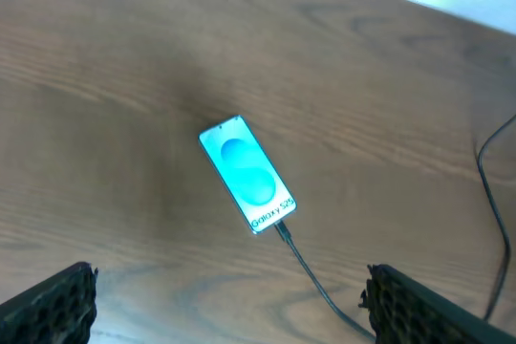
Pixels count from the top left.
grip width for the phone located at 254,184 (centimetres): 6.6
the phone located at 254,184 tip-to-tip length (centimetres): 14.5
the phone located at 254,184 depth from viewpoint (centimetres): 39.3
